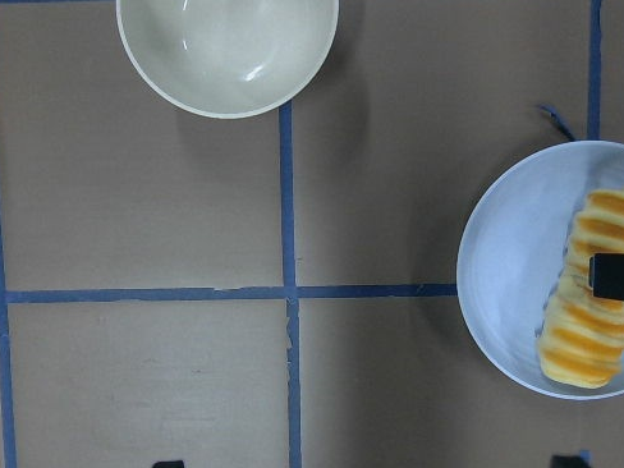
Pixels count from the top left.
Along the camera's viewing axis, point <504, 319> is 48.2 cm out.
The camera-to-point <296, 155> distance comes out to 48.2 cm.
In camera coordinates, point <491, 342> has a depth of 47.0 cm.
